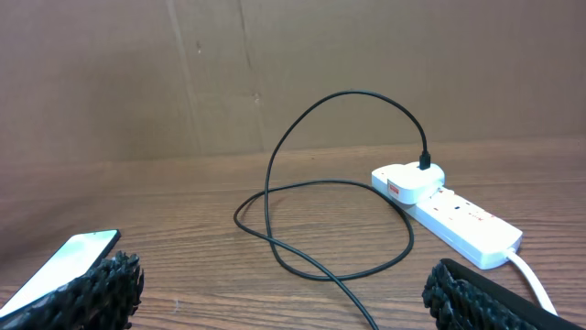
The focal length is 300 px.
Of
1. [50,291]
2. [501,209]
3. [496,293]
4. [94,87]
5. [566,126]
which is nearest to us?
[496,293]

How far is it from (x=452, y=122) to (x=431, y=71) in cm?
11.1

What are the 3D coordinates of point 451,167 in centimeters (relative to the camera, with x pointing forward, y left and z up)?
(49.8, -27.3, -0.7)

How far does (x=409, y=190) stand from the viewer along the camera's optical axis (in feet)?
1.22

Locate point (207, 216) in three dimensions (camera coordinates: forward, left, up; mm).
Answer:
(456, 127, -82)

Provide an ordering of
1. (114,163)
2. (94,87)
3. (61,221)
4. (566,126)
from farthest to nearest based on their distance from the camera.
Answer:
(114,163)
(94,87)
(566,126)
(61,221)

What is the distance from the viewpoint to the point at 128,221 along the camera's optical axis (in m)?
0.47

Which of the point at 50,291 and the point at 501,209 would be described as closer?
the point at 50,291

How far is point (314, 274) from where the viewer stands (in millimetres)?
328

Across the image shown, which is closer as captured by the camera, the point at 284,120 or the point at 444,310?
the point at 444,310

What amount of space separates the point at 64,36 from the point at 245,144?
0.44 metres

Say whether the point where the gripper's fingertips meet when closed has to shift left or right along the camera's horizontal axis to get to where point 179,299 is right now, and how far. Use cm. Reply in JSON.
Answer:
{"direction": "left", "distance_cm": 11.9}

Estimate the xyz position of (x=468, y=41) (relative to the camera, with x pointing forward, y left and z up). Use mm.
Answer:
(515, -312, 213)

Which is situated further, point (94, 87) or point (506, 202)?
point (94, 87)

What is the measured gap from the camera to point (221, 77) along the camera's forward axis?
0.61 metres

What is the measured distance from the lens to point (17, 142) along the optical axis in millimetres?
758

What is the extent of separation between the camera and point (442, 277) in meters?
0.09

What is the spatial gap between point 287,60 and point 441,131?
0.34 metres

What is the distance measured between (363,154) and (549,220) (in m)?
0.30

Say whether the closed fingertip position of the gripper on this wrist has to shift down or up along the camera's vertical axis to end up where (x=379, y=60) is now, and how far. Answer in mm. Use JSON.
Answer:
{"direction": "up", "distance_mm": 225}

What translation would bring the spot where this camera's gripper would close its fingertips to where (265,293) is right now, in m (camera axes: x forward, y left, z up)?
(0.219, 0.025, -0.103)

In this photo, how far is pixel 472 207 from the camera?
358mm

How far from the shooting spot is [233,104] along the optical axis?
0.63 m

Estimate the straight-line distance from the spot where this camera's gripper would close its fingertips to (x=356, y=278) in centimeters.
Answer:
24.9

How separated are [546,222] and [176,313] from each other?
0.44 m

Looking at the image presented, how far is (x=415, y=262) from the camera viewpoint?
0.33 metres

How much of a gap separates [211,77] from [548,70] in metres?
0.62
